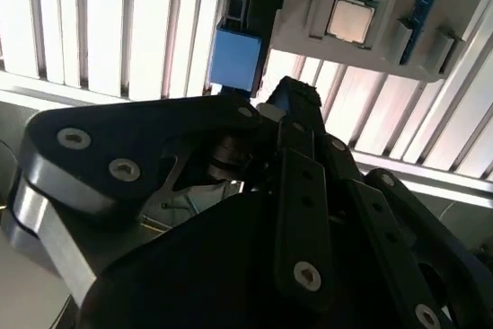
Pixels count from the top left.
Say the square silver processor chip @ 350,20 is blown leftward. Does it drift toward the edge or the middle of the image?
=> the middle
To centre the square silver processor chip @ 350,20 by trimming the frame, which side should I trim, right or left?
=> left
